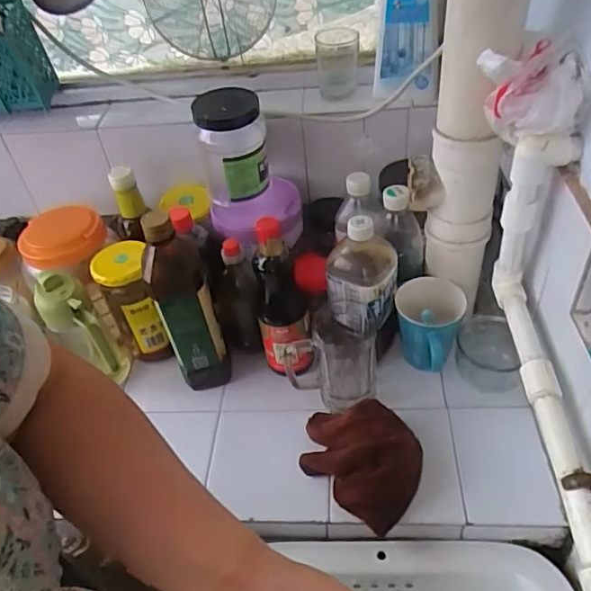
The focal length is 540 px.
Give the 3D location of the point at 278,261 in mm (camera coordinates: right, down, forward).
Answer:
(-20, -40, 631)

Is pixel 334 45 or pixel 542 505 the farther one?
pixel 334 45

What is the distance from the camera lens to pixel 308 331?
27.85 inches

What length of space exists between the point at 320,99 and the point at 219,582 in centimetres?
61.9

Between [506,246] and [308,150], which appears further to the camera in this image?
[308,150]

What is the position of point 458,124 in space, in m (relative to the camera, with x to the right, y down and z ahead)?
(0.178, -0.187, 0.588)

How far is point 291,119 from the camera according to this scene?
73.1 cm

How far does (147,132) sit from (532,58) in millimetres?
512

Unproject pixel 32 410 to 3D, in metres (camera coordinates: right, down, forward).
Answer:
(-0.172, 0.075, 0.354)

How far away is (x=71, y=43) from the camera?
30.90 inches

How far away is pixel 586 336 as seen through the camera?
53.6 cm

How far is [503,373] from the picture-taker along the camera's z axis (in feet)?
2.235

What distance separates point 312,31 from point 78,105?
0.372 metres

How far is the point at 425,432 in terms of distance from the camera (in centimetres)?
69.7

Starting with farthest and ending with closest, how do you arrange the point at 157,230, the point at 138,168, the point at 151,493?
the point at 138,168 → the point at 157,230 → the point at 151,493

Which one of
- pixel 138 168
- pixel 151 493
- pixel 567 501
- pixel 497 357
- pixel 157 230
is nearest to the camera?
pixel 151 493

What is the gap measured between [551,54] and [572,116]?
0.068 m

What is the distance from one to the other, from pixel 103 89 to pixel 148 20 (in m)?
0.132

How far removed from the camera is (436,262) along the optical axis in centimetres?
70.2

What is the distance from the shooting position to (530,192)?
0.566 meters

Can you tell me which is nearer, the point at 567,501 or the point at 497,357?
the point at 567,501

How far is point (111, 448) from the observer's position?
1.170 feet

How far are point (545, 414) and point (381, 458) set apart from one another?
0.176 metres
